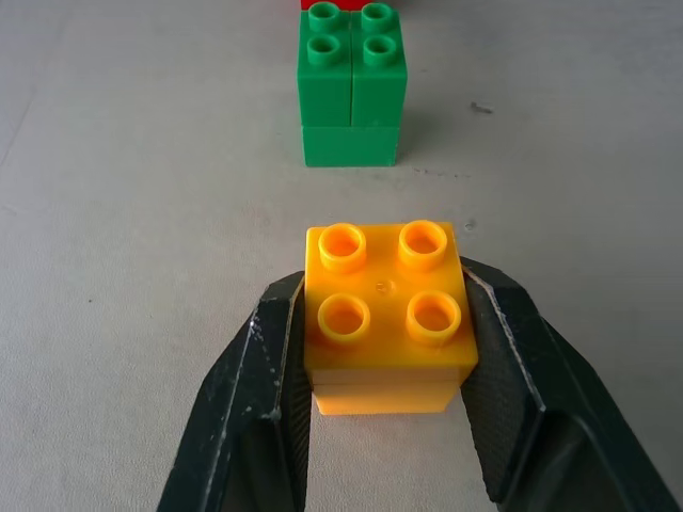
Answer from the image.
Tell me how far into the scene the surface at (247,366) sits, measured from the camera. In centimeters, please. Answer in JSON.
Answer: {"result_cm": 6.9}
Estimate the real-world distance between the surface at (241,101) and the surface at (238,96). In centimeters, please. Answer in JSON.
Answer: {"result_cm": 0.3}
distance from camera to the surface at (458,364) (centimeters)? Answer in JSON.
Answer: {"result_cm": 7.7}
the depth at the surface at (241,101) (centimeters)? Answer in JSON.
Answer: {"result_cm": 15.3}
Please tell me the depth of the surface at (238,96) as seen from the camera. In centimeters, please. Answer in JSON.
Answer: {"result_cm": 15.4}
